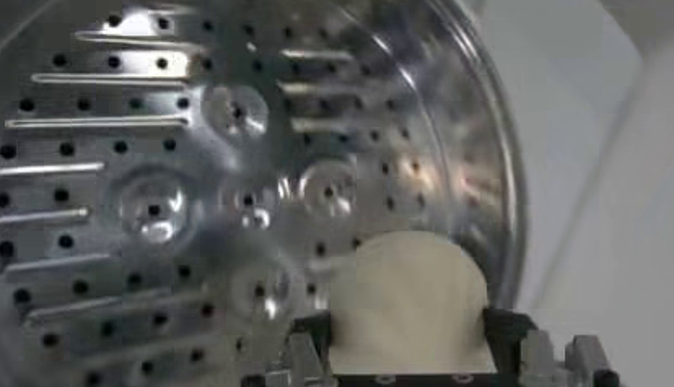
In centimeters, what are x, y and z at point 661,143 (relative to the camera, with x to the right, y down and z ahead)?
(38.4, -5.9, 60.0)

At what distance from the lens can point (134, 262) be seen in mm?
287

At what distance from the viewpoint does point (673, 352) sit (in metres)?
0.427

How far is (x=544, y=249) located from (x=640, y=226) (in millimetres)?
106

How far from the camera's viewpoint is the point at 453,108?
34.3 cm

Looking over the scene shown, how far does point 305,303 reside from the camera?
315mm

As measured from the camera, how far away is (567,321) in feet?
1.779

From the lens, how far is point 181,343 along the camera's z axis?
290 millimetres

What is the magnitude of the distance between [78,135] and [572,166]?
552mm

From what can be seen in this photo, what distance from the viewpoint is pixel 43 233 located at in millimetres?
272

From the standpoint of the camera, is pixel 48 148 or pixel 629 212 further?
pixel 629 212

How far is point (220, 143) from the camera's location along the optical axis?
1.028ft

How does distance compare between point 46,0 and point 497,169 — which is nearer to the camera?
point 46,0

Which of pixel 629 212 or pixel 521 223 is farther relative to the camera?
pixel 629 212

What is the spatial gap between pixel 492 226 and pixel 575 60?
0.454 metres

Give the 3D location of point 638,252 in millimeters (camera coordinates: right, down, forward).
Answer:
(311, 61, 524)

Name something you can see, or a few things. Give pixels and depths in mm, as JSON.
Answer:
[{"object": "steamer", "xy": [186, 169], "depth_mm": 303}]

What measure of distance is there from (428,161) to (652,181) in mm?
365
